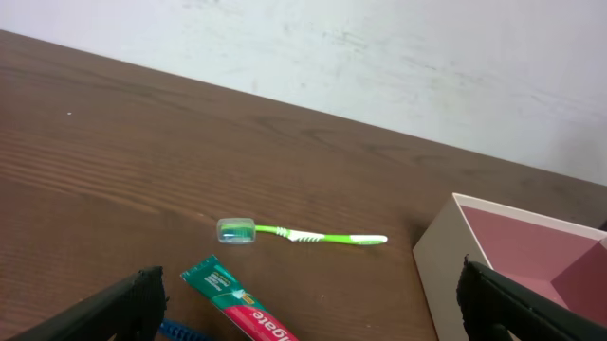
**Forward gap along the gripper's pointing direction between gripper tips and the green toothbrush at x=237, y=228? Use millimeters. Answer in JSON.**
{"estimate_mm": 180}

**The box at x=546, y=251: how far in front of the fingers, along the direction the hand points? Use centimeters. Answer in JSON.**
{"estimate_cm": 20.3}

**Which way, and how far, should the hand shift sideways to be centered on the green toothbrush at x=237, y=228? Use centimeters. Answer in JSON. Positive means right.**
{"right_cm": -6.8}

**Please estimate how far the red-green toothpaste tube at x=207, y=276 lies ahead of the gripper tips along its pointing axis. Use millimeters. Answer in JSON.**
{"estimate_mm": 122}

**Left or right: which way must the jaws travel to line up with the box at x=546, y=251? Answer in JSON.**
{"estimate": "right"}

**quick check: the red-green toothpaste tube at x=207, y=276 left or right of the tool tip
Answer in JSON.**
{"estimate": "left"}

